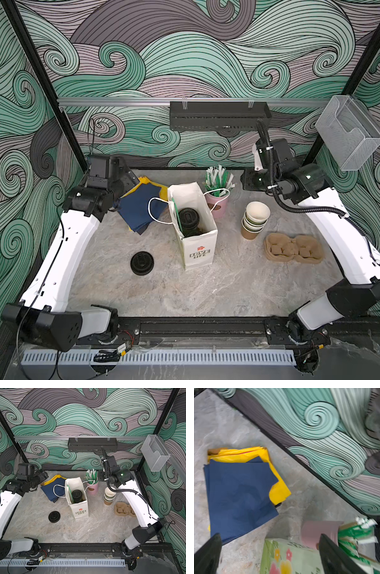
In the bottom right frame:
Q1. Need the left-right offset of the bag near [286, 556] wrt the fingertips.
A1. I'd say 4.1 cm to the right.

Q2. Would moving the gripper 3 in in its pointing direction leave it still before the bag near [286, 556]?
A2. Yep.

